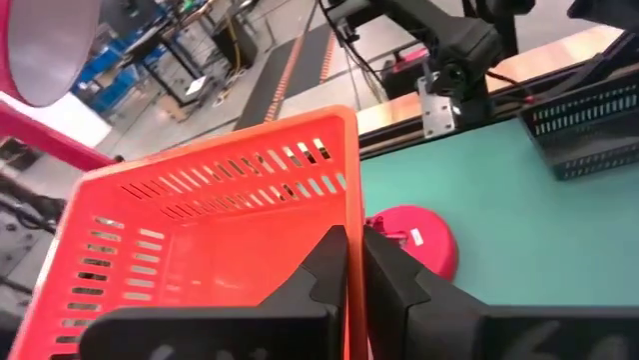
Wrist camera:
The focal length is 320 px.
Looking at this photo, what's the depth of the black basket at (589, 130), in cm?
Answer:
40.9 cm
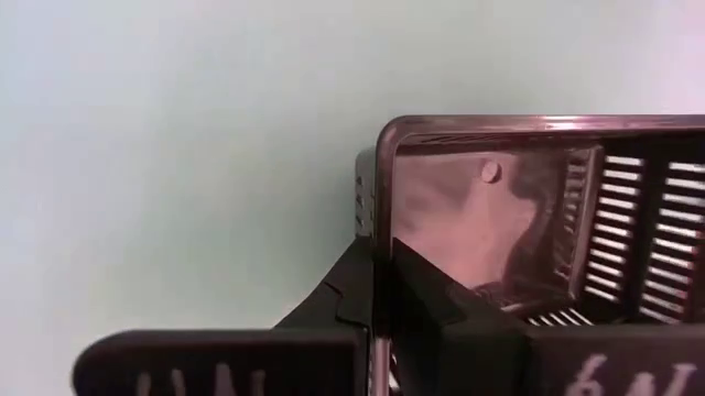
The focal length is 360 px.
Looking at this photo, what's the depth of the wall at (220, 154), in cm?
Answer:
14.8 cm
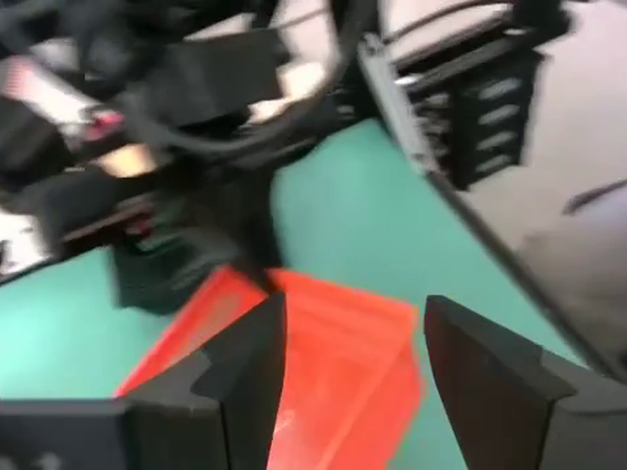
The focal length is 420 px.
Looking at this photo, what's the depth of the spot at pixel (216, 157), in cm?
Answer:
21.9 cm
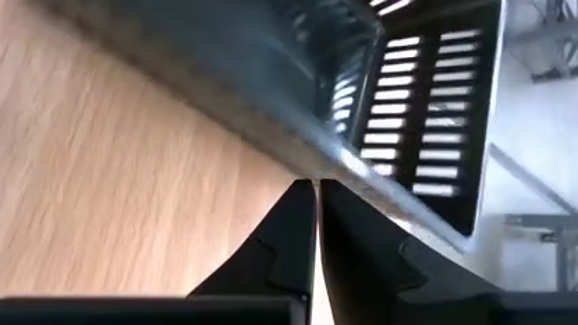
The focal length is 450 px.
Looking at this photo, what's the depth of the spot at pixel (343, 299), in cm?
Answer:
8.6 cm
